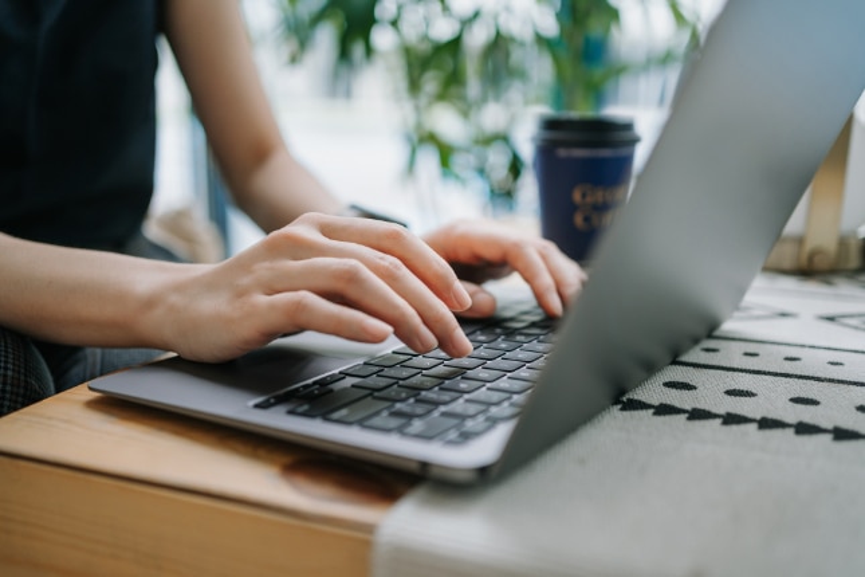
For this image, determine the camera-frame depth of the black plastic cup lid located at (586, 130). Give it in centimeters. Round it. roughly 107 centimeters
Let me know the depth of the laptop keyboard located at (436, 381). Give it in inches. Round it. roughly 25 inches
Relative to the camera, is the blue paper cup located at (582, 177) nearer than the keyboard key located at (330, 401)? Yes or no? no
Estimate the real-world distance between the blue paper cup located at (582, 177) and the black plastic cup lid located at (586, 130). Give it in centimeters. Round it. roughly 4 centimeters
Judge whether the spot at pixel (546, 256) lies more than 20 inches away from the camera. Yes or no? yes
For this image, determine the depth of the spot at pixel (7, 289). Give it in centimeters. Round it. roughly 74 centimeters
